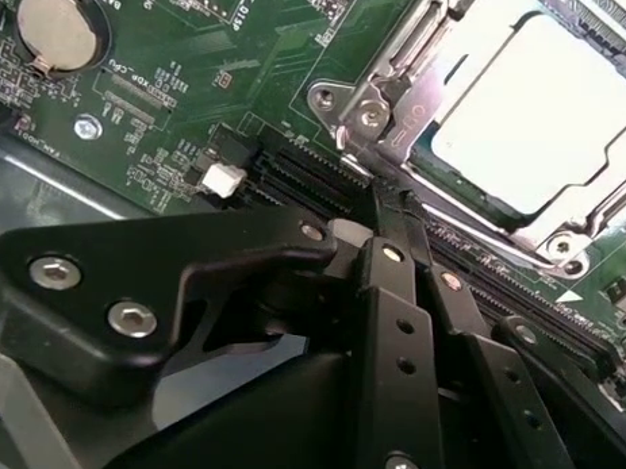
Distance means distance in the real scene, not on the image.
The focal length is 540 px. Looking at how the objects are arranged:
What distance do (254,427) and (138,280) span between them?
0.089 feet

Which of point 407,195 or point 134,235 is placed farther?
point 407,195

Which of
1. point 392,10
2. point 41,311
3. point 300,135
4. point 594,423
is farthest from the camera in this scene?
point 300,135

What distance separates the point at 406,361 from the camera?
83 mm

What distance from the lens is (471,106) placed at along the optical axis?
135 mm

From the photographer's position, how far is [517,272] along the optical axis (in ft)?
0.551

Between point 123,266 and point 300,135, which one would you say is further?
point 300,135

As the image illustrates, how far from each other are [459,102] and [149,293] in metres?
0.093

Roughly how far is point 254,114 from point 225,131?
10 mm

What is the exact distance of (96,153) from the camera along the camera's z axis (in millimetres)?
165

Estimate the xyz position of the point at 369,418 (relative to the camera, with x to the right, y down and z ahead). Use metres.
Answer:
(0.007, 0.024, 0.068)

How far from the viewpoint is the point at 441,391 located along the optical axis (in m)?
0.092

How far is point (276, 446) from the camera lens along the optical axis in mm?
67

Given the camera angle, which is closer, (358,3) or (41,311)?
(41,311)

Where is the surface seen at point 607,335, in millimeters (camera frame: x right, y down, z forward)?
(102, 35, 177)

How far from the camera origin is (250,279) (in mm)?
101

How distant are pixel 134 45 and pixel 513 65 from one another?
0.098 m

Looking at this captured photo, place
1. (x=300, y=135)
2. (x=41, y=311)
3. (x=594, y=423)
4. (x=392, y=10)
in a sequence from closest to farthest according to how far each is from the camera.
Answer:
(x=41, y=311), (x=594, y=423), (x=392, y=10), (x=300, y=135)

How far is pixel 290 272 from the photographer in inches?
4.15

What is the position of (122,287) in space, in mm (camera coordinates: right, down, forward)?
(-26, 7, 76)

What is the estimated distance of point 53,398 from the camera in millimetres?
68

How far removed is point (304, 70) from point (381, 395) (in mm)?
97

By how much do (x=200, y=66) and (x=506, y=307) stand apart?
0.120 m
